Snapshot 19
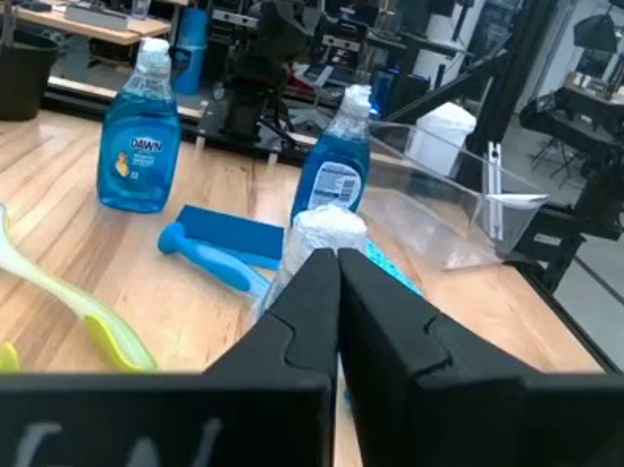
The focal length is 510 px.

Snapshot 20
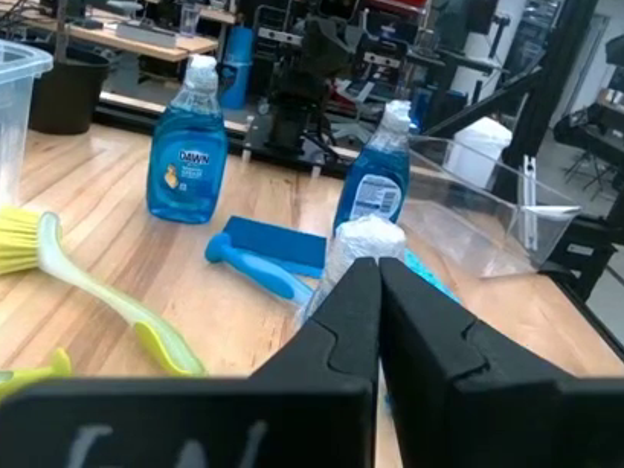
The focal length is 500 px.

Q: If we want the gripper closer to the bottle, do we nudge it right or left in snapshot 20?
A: left
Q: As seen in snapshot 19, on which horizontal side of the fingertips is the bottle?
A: left
